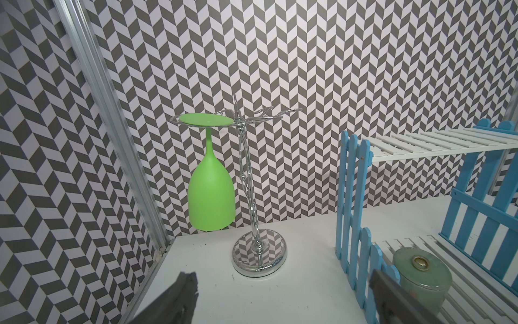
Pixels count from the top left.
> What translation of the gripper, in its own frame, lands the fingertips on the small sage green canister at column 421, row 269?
right by 24.1 cm; down by 17.9 cm; forward by 13.9 cm
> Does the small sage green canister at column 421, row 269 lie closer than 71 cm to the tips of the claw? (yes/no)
yes
